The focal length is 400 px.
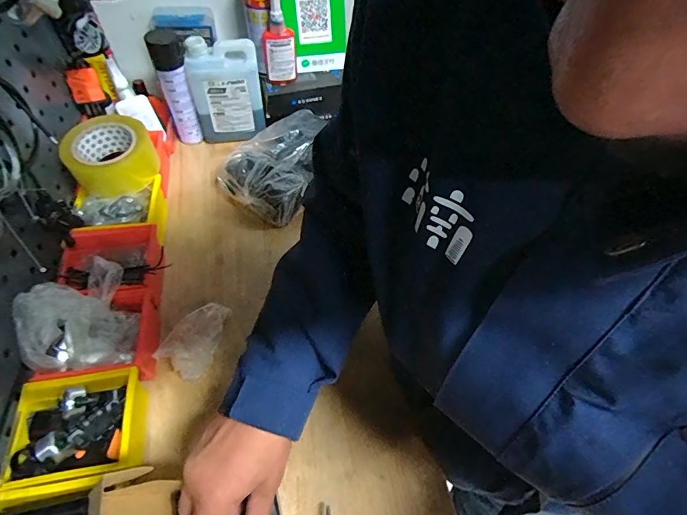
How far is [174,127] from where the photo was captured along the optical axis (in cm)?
74.2

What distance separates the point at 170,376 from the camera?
51.5 centimetres

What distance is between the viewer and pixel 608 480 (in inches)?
8.16

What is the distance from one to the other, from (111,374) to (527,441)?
428 millimetres

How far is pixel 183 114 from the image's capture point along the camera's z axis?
71.7cm

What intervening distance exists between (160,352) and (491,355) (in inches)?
16.63

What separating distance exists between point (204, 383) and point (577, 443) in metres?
0.431

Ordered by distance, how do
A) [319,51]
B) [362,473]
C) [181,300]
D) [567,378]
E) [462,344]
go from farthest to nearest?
[319,51] > [181,300] > [362,473] > [462,344] > [567,378]

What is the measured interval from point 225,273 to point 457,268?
0.451 meters

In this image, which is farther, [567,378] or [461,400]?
[461,400]

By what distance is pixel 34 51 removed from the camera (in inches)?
22.41

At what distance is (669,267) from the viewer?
6.82 inches

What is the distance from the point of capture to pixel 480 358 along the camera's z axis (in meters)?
0.237

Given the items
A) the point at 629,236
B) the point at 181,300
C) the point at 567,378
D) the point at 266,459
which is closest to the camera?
the point at 629,236

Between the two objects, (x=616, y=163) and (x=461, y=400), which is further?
(x=461, y=400)

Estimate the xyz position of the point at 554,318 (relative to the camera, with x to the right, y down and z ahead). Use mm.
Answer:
(108, 31, 205)

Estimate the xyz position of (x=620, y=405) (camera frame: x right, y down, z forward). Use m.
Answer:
(0.135, 0.073, 0.197)

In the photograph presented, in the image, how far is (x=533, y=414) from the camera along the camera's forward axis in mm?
224

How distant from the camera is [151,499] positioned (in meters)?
0.385

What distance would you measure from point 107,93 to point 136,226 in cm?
30.1

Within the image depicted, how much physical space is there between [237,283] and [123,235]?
0.175 m

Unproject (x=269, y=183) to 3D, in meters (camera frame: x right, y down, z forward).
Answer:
(-0.119, -0.120, 0.640)
